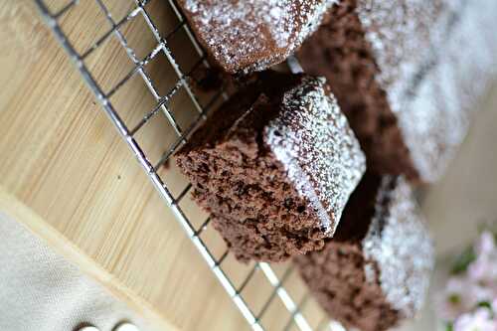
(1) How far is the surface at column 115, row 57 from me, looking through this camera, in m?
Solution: 0.252 meters.
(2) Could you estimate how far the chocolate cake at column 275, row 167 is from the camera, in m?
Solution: 0.243 meters.
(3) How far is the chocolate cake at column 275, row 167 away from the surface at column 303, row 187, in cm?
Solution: 1.1 centimeters.
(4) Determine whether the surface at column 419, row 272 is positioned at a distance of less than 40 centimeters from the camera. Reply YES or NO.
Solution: YES.
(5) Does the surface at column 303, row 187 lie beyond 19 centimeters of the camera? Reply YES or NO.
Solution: YES.
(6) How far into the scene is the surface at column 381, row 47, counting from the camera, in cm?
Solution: 29.3 centimeters.
